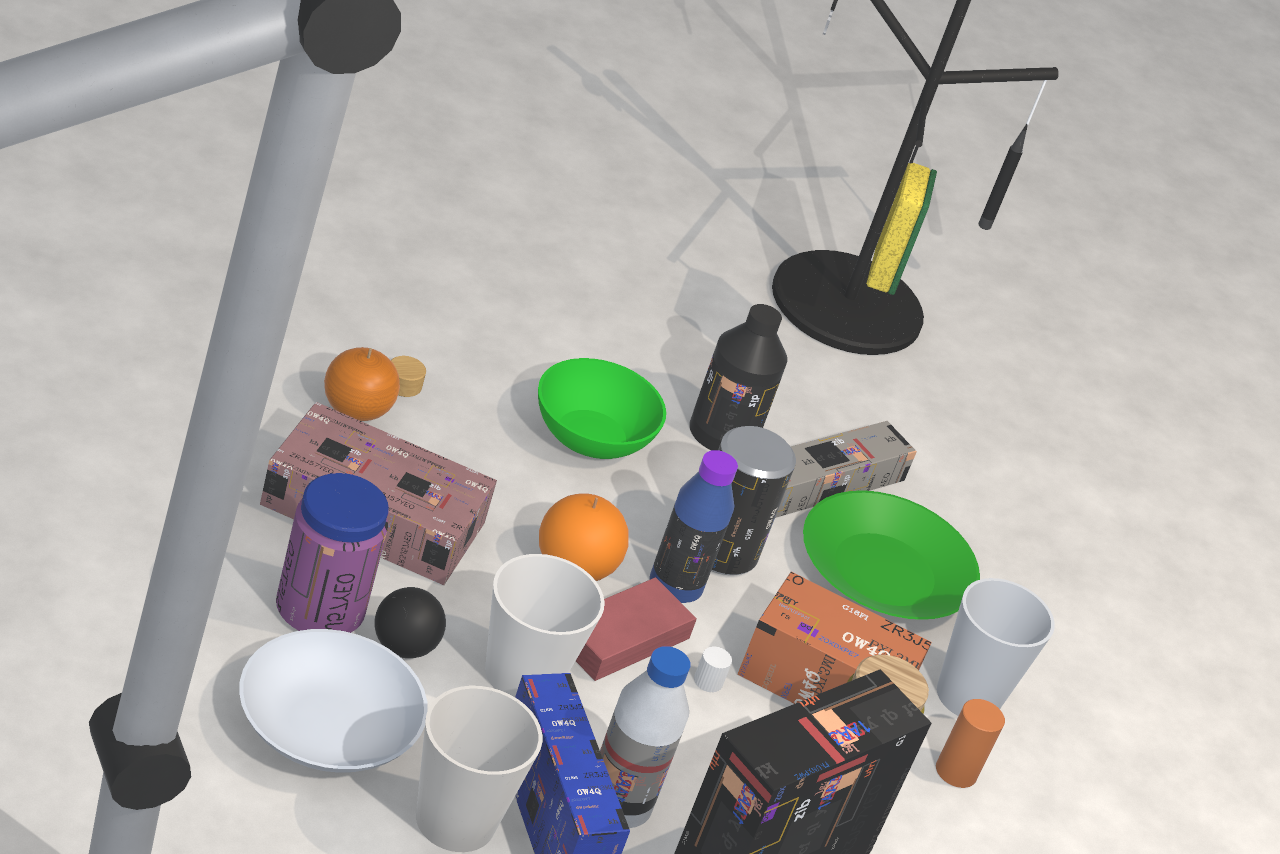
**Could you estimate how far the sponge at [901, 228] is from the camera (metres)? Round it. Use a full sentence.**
The sponge at [901, 228] is at a depth of 2.3 m.

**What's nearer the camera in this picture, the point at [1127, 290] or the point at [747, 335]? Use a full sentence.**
Between the point at [1127, 290] and the point at [747, 335], the lens is nearest to the point at [747, 335].

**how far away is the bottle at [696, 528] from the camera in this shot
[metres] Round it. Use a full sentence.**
The bottle at [696, 528] is at a depth of 2.1 m.

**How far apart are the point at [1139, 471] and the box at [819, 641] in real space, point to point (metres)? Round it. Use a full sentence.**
The vector from the point at [1139, 471] to the box at [819, 641] has a length of 0.5 m.

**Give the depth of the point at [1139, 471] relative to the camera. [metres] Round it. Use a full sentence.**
The camera sees the point at [1139, 471] at a depth of 2.5 m.

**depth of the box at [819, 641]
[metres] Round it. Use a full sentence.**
The box at [819, 641] is at a depth of 2.1 m.

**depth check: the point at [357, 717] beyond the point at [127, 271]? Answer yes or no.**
no

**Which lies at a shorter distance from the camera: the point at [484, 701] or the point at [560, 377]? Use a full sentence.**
The nearer to the camera, of the point at [484, 701] and the point at [560, 377], is the point at [484, 701].

